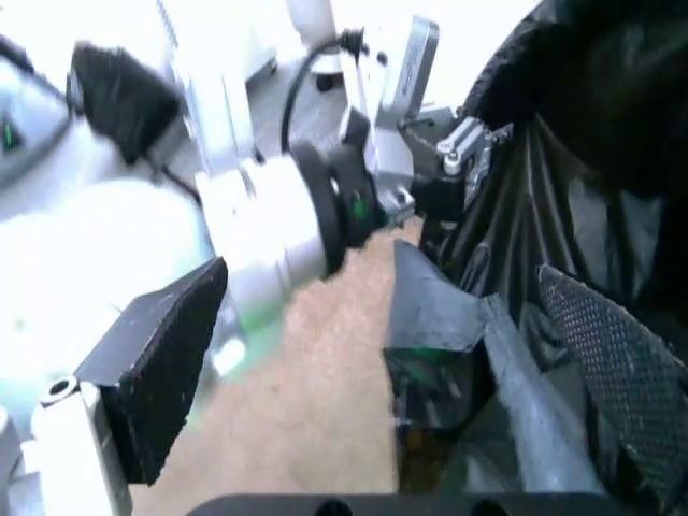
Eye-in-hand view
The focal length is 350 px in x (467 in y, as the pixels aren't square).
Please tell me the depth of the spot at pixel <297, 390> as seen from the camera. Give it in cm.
65.8 cm
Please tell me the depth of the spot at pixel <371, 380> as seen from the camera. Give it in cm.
64.5 cm
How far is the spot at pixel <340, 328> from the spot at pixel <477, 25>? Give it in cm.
46.4 cm
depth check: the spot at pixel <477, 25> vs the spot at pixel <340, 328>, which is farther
the spot at pixel <340, 328>
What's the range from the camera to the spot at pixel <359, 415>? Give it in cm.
61.4 cm
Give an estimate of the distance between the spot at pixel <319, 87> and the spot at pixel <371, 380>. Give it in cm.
84.3 cm
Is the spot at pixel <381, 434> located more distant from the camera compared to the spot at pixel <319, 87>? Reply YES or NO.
NO
